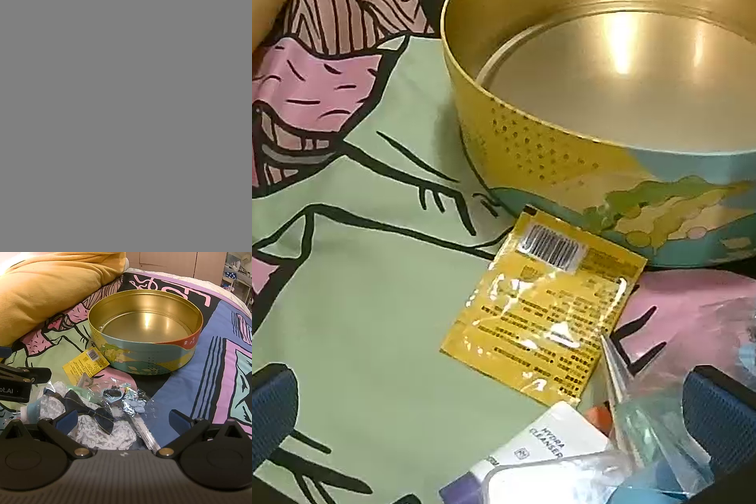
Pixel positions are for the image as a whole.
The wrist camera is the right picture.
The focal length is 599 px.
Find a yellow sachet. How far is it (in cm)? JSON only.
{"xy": [545, 313], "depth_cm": 29.6}
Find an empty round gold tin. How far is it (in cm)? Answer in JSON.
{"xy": [657, 74], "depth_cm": 42.2}
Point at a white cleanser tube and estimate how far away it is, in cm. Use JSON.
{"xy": [545, 441], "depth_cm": 24.6}
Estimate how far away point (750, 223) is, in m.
0.287
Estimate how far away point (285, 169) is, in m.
0.371
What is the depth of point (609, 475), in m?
0.205
